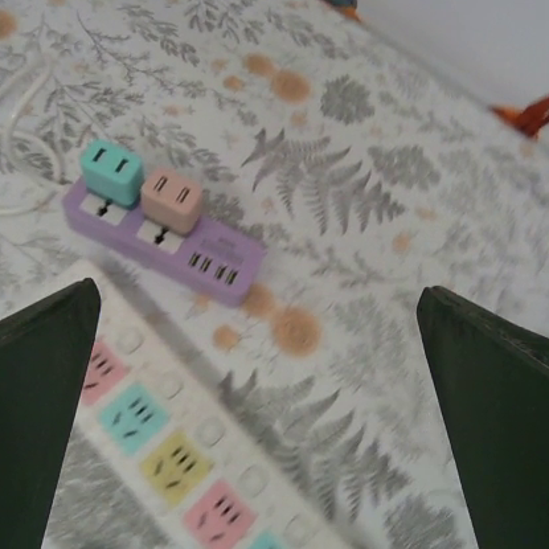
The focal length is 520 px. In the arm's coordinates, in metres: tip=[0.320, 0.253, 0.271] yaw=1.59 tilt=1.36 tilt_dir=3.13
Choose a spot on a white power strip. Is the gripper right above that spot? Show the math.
White power strip: at (205, 482)
Going straight down, the gripper lands at: (212, 416)
Gap right in the image ≈ -0.002 m
Gap up in the image ≈ -0.041 m
Image right, in the arm's axes = (cos(yaw), sin(yaw)) = (cos(1.59), sin(1.59)) = (-0.019, 1.000)
Image up, in the arm's axes = (-sin(yaw), cos(yaw)) = (-1.000, -0.019)
Move = gap right · image right + gap up · image up = -0.002 · (-0.019, 1.000) + (-0.041) · (-1.000, -0.019) = (0.041, -0.001) m
New position = tip + move = (0.320, 0.253) + (0.041, -0.001) = (0.361, 0.252) m
Length of the move = √(0.041² + (-0.001)²) = 0.041 m
Lined up (within 0.02 m)? 0.041 ≥ 0.02, so no
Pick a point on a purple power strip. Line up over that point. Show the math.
Purple power strip: at (214, 261)
Going straight down, the gripper lands at: (212, 416)
Gap right in the image ≈ -0.003 m
Gap up in the image ≈ 0.113 m
Image right, in the arm's axes = (cos(yaw), sin(yaw)) = (cos(1.59), sin(1.59)) = (-0.019, 1.000)
Image up, in the arm's axes = (-sin(yaw), cos(yaw)) = (-1.000, -0.019)
Move = gap right · image right + gap up · image up = -0.003 · (-0.019, 1.000) + 0.113 · (-1.000, -0.019) = (-0.113, -0.005) m
New position = tip + move = (0.320, 0.253) + (-0.113, -0.005) = (0.207, 0.248) m
Length of the move = √((-0.113)² + (-0.005)²) = 0.113 m
Lined up before the move (within 0.02 m)? 0.113 ≥ 0.02, so no
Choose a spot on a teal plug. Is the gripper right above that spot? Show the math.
Teal plug: at (111, 171)
Going straight down, the gripper lands at: (212, 416)
Gap right in the image ≈ -0.081 m
Gap up in the image ≈ 0.156 m
Image right, in the arm's axes = (cos(yaw), sin(yaw)) = (cos(1.59), sin(1.59)) = (-0.019, 1.000)
Image up, in the arm's axes = (-sin(yaw), cos(yaw)) = (-1.000, -0.019)
Move = gap right · image right + gap up · image up = -0.081 · (-0.019, 1.000) + 0.156 · (-1.000, -0.019) = (-0.154, -0.084) m
New position = tip + move = (0.320, 0.253) + (-0.154, -0.084) = (0.166, 0.169) m
Length of the move = √((-0.154)² + (-0.084)²) = 0.175 m
Lined up (within 0.02 m)? 0.175 ≥ 0.02, so no
